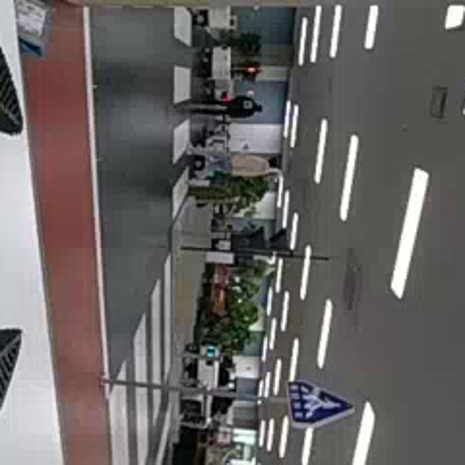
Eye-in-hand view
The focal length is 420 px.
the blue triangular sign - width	0.5 meters
